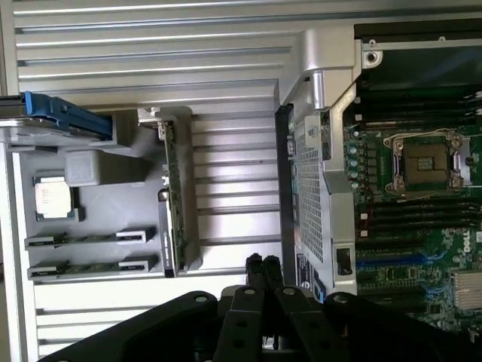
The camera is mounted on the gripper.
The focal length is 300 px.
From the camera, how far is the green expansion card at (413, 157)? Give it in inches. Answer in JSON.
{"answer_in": 14.1}
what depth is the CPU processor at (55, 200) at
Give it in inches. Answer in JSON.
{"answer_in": 13.9}
